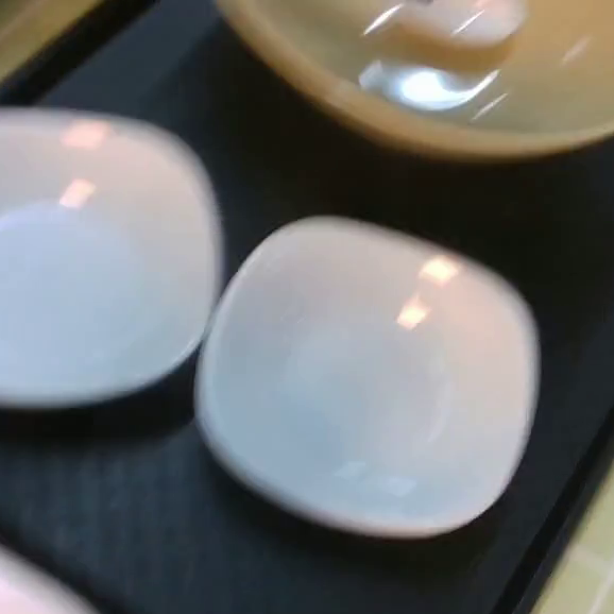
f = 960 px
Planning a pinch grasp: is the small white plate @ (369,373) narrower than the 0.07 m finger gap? Nope
